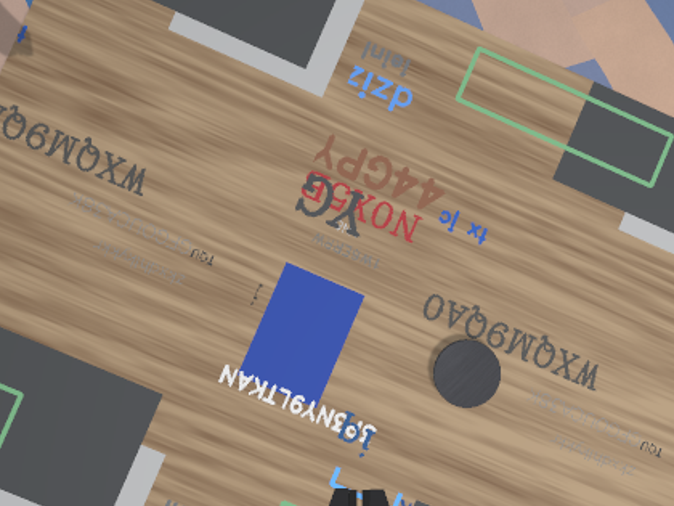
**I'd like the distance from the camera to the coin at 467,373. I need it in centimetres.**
approximately 21.9 cm

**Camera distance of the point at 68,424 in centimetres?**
approximately 21.9 cm

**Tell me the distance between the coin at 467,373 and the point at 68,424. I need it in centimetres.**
approximately 14.3 cm

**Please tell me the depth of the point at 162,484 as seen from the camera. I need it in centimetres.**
approximately 22.0 cm

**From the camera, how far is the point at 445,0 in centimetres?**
approximately 22.0 cm

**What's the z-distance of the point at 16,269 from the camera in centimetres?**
approximately 21.9 cm

